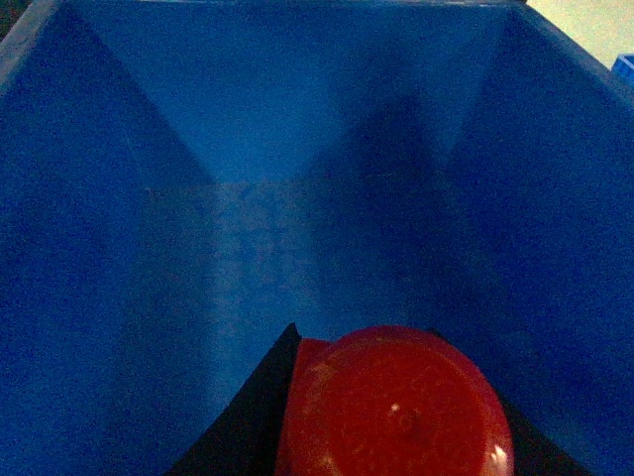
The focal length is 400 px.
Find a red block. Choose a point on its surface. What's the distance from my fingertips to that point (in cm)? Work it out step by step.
Where the fingertips would meet: pixel (359, 336), depth ≈ 10.1 cm
Red block: pixel (397, 402), depth ≈ 6.2 cm
Forward = object depth - fingertip depth = 6.2 - 10.1 = -3.9 cm
Right of the fingertips ≈ 0.2 cm
Down from the fingertips ≈ 0.1 cm
Distance = √(forward² + right² + down²) = √((-3.9)² + 0.2² + 0.1²) = 3.9 cm
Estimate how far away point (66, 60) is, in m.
0.246
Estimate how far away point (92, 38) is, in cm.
27.8
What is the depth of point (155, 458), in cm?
24.7
